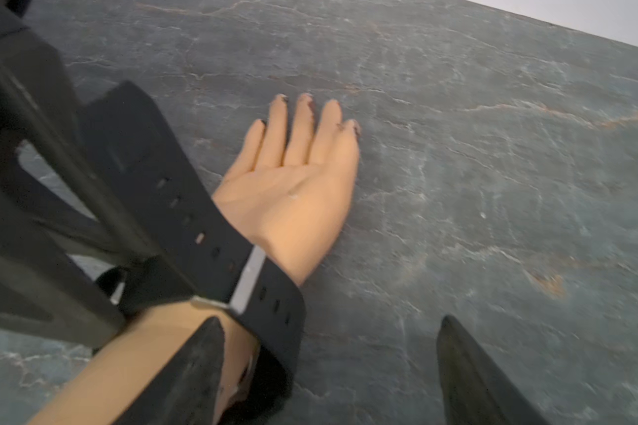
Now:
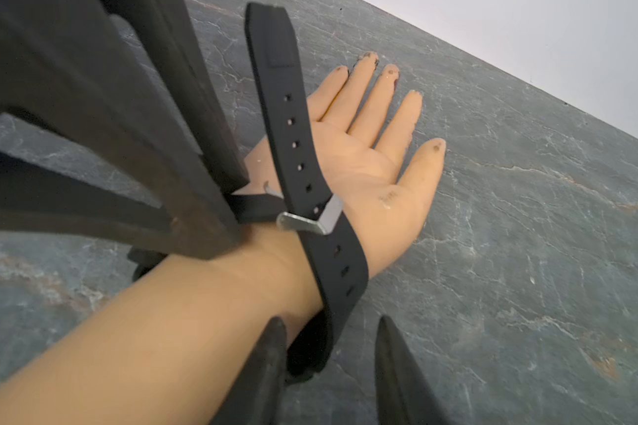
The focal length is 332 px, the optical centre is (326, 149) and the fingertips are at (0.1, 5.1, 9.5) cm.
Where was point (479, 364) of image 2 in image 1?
[417, 296]
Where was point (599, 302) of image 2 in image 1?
[554, 225]
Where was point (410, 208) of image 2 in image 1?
[322, 190]
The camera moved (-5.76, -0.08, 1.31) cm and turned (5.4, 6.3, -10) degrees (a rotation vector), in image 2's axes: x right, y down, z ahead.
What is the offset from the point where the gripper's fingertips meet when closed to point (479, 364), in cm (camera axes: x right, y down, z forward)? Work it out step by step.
Same point in image 1: (417, 296)
Lens distortion: small
Corrected for the turn = (417, 296) rotated by (-5.4, -6.3, 10) degrees = (352, 343)
Parallax in x = 352 - 479 = -127 px
Pixels from centre = 352 - 326 = 26 px
Depth = (focal length × move right - pixels from centre × move ahead) / parallax = (332 × (-5.76) - 26 × 1.31) / (-127) = (-1912.32 - 34.06) / (-127) = -1946.38 / (-127) = 15.3 cm
Right of the camera ≈ 7.1 cm
Down from the camera ≈ 9.2 cm
Offset = (right, down, depth) - fingertips = (7.1, 9.2, 15.3) - (0.1, 5.1, 9.5) = (7.0, 4.1, 5.8) cm
Between the fingers? no
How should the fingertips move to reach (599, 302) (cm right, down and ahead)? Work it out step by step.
Same point in image 1: (554, 225)
Lens distortion: small
Corrected for the turn = (554, 225) rotated by (-5.4, -6.3, 10) degrees = (492, 287)
Parallax in x = 492 - 599 = -107 px
Pixels from centre = 492 - 326 = 166 px
Depth = (focal length × move right - pixels from centre × move ahead) / parallax = (332 × (-5.76) - 166 × 1.31) / (-107) = (-1912.32 - 217.46) / (-107) = -2129.78 / (-107) = 19.9 cm
Right of the camera ≈ 16.4 cm
Down from the camera ≈ 8.6 cm
Offset = (right, down, depth) - fingertips = (16.4, 8.6, 19.9) - (0.1, 5.1, 9.5) = (16.3, 3.5, 10.4) cm
Between the fingers? no
